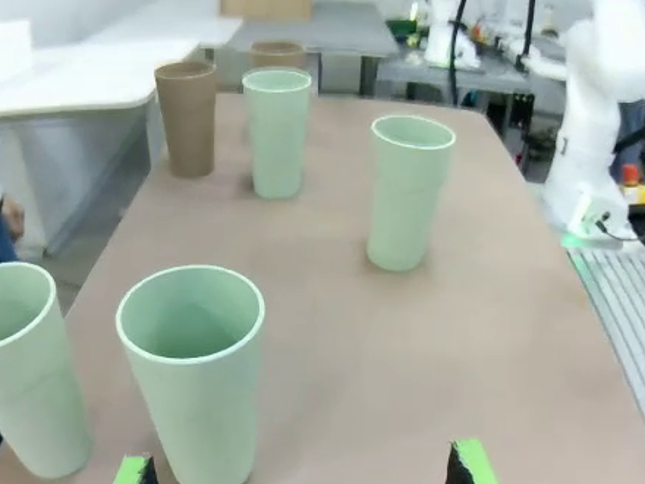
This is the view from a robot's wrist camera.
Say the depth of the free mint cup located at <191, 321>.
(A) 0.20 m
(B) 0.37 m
B
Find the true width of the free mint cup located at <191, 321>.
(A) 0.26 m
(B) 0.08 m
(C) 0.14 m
B
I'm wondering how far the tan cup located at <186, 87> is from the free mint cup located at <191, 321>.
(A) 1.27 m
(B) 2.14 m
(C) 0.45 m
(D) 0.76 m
C
